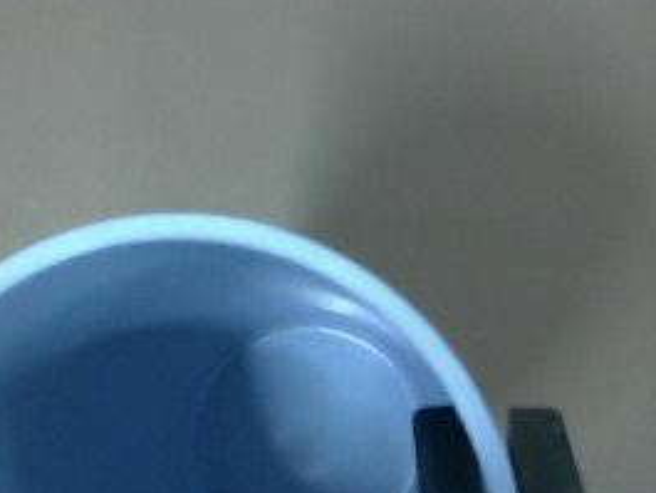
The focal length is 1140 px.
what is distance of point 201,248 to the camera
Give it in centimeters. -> 14.8 centimeters
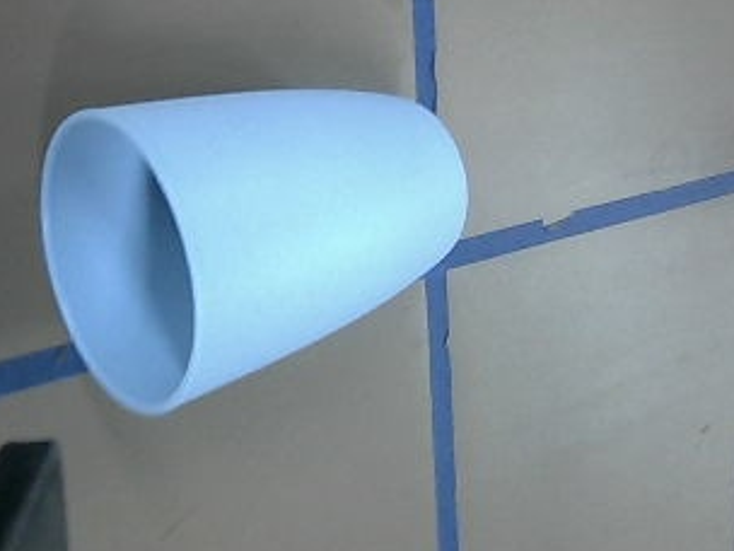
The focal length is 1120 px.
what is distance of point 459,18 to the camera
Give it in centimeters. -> 38.4 centimeters
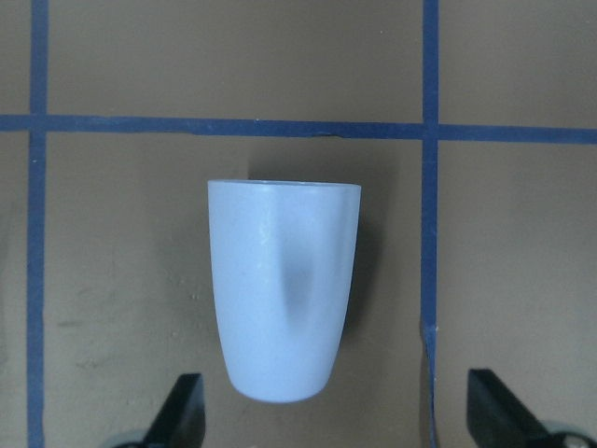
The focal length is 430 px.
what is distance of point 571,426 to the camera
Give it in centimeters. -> 27.6 centimeters
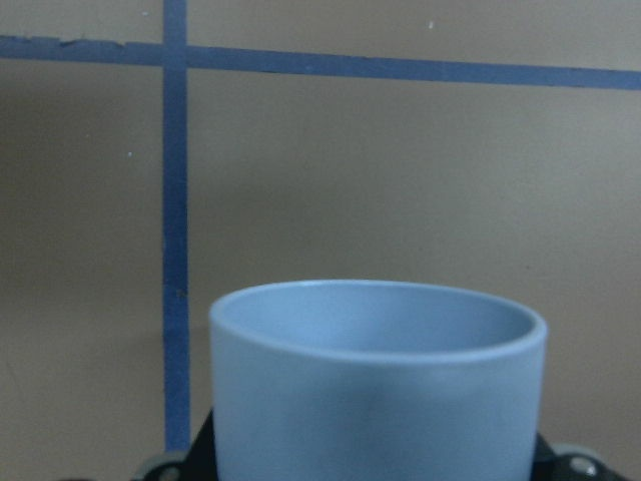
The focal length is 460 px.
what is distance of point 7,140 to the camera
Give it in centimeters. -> 18.2 centimeters
